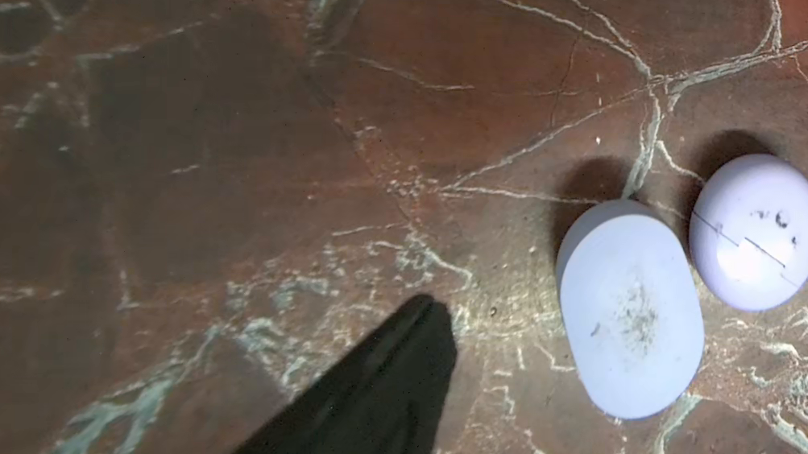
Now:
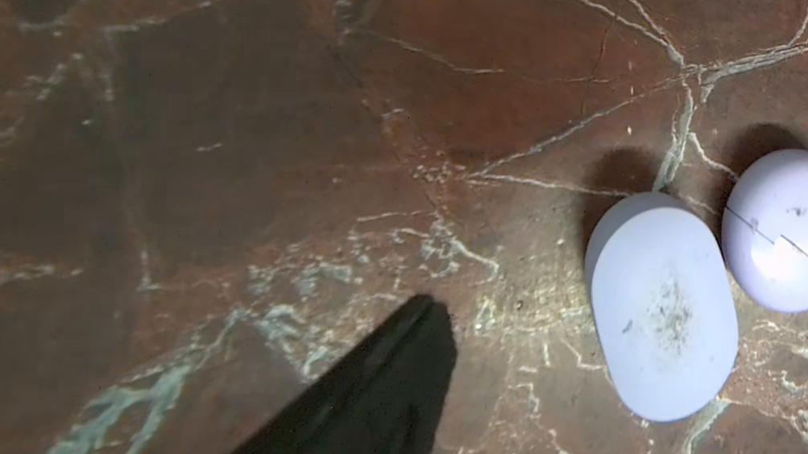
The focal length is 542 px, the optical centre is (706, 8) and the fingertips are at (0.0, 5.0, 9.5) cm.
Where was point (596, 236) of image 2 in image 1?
[566, 243]
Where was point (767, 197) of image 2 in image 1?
[731, 201]
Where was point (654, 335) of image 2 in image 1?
[621, 337]
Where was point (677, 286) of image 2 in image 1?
[644, 289]
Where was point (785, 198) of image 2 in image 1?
[748, 202]
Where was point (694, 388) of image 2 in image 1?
[661, 386]
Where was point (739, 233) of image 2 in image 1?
[704, 237]
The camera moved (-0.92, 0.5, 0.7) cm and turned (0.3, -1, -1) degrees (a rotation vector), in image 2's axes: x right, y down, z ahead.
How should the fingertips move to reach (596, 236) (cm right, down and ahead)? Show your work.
Match in image 1: (566, 243)
Lens distortion: small
Without the rotation = (566, 243) rotated by (-0.3, 1, 1) degrees = (572, 243)
Shift in x = 572 − 596 = -24 px
Pixels from centre = 572 − 706 = -134 px
Depth = (focal length × move right − pixels from centre × move ahead) ÷ shift = (542 × (-0.92) − (-134) × 0.7) ÷ (-24) = (-498.64 − (-93.8)) ÷ (-24) = -404.84 ÷ (-24) = 16.9 cm
Right of the camera ≈ -3.4 cm
Down from the camera ≈ 6.7 cm
Offset = (right, down, depth) − fingertips = (-3.4, 6.7, 16.9) − (0.0, 5.0, 9.5) = (-3.4, 1.7, 7.4) cm
Between the fingers? no
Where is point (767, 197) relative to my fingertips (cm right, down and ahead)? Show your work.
Match in image 1: (731, 201)
Lens distortion: small
Without the rotation = (731, 201) rotated by (-0.3, 1, 1) degrees = (737, 205)
Shift in x = 737 − 767 = -30 px
Pixels from centre = 737 − 706 = 31 px
Depth = (focal length × move right − pixels from centre × move ahead) ÷ shift = (542 × (-0.92) − 31 × 0.7) ÷ (-30) = (-498.64 − 21.7) ÷ (-30) = -520.34 ÷ (-30) = 17.3 cm
Right of the camera ≈ 1.9 cm
Down from the camera ≈ 5.7 cm
Offset = (right, down, depth) − fingertips = (1.9, 5.7, 17.3) − (0.0, 5.0, 9.5) = (1.9, 0.7, 7.8) cm
Between the fingers? no
